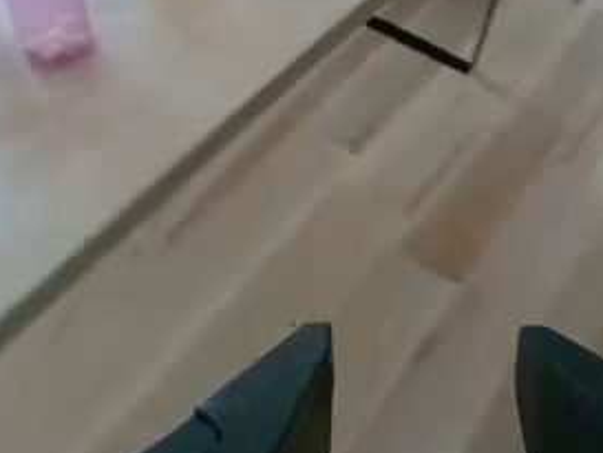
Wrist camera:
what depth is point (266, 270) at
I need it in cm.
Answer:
37.2 cm.
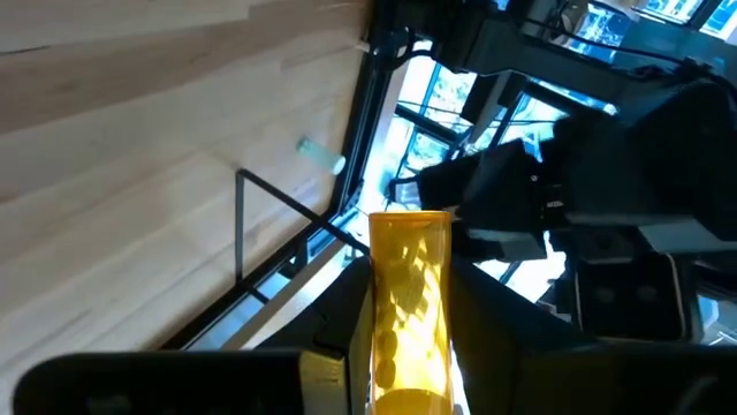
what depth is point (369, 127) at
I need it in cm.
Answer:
63.4 cm.
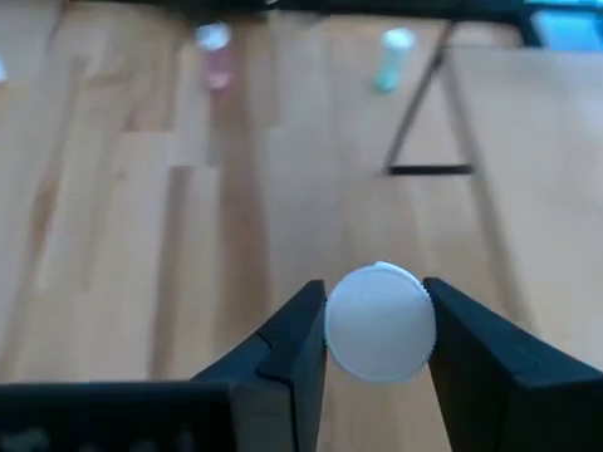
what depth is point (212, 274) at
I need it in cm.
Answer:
33.4 cm.
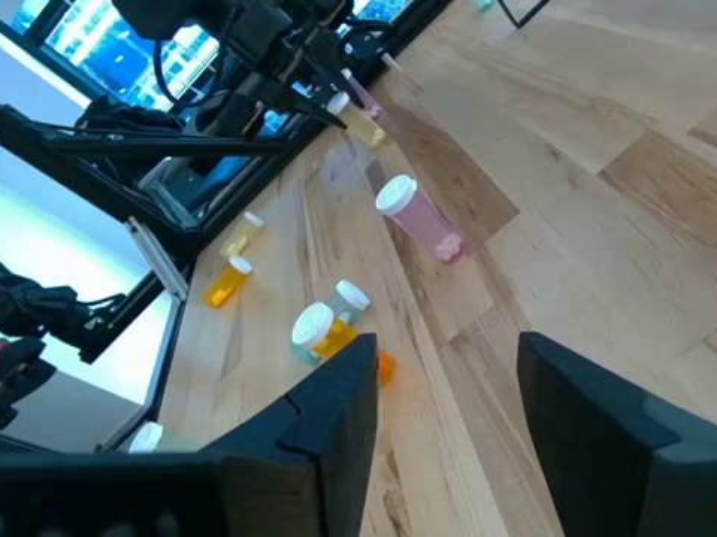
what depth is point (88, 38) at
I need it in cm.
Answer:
272.0 cm.
